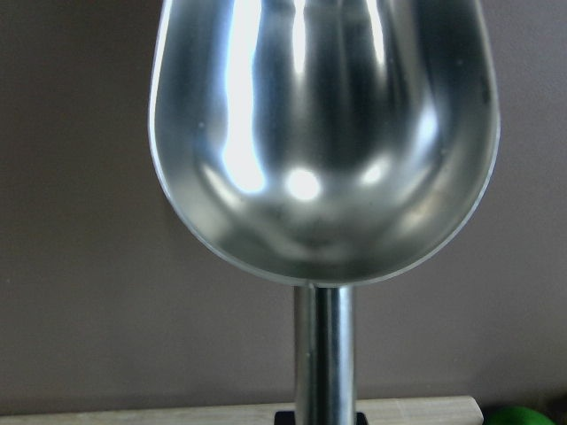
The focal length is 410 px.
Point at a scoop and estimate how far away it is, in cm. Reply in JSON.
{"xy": [323, 130], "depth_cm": 13.4}
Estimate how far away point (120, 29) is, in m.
0.162
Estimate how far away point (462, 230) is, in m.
0.213
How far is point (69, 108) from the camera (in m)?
0.172
